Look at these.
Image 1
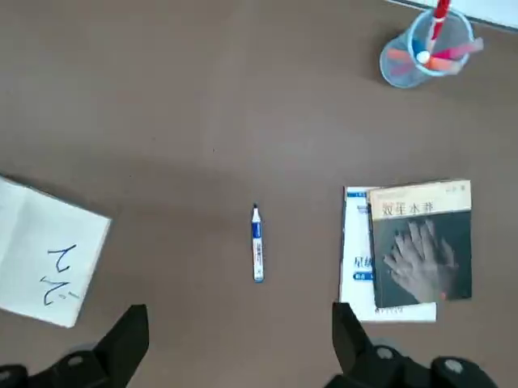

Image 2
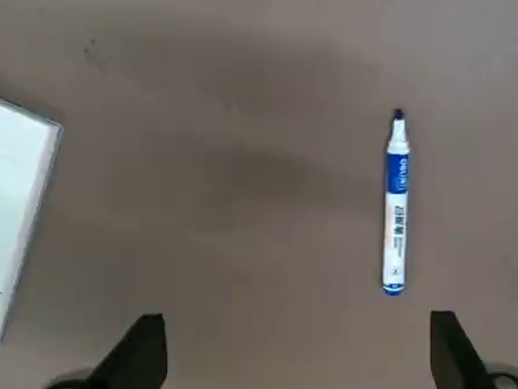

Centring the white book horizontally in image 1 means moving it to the left.
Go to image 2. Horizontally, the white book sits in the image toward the left.
